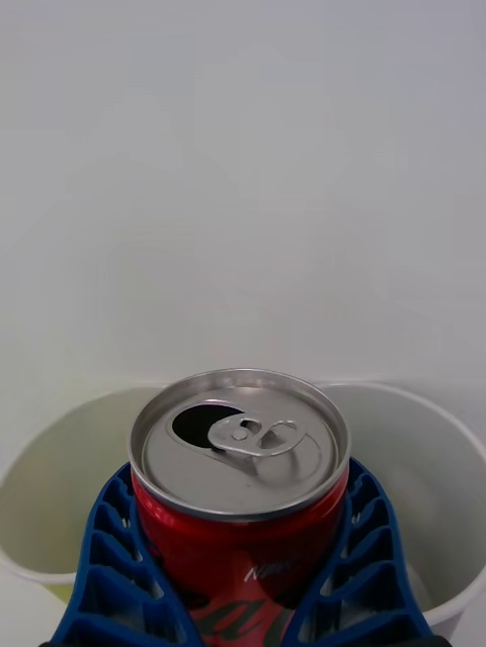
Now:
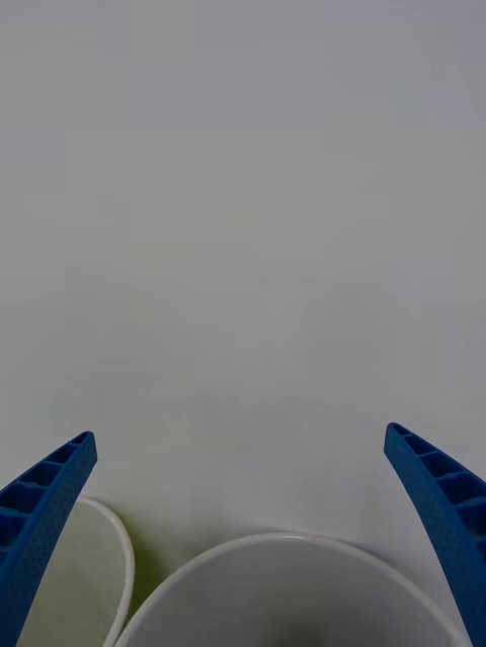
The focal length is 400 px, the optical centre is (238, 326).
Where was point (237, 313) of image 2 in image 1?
[275, 213]
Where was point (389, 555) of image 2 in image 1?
[407, 387]
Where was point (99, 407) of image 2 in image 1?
[168, 309]
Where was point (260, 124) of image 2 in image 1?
[279, 48]
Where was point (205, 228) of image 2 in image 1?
[241, 146]
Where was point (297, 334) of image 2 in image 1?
[324, 222]
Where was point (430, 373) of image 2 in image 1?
[431, 238]
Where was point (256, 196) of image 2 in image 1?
[282, 112]
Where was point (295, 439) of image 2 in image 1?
[329, 307]
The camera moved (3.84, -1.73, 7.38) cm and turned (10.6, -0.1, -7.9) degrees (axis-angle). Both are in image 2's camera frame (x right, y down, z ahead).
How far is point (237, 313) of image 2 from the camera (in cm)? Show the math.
Match in image 1: (275, 213)
Lens distortion: small
Corrected for the turn = (275, 213) rotated by (-10.6, 0.1, 7.9) degrees = (284, 295)
Shift in x = 284 - 237 = 47 px
Pixels from centre = 284 - 238 = 46 px
Depth = (focal length * move right - pixels from centre * move ahead) / shift = (400 * 3.84 - 46 * 7.38) / 47 = (1536 - 339.48) / 47 = 1196.52 / 47 = 25.5 cm
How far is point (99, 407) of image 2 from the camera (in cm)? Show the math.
Match in image 1: (168, 309)
Lens distortion: small
Corrected for the turn = (168, 309) rotated by (-10.6, 0.1, 7.9) degrees = (166, 374)
Shift in x = 166 - 99 = 67 px
Pixels from centre = 166 - 238 = -72 px
Depth = (focal length * move right - pixels from centre * move ahead) / shift = (400 * 3.84 - (-72) * 7.38) / 67 = (1536 - (-531.36)) / 67 = 2067.36 / 67 = 30.9 cm
